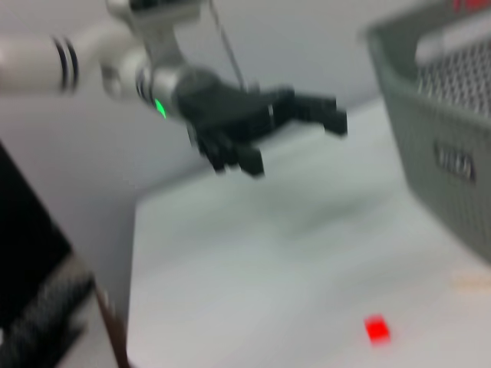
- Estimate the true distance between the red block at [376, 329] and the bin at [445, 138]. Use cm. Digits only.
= 16
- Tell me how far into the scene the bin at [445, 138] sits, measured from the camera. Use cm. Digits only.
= 36
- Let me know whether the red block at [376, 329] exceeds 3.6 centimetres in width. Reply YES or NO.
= NO
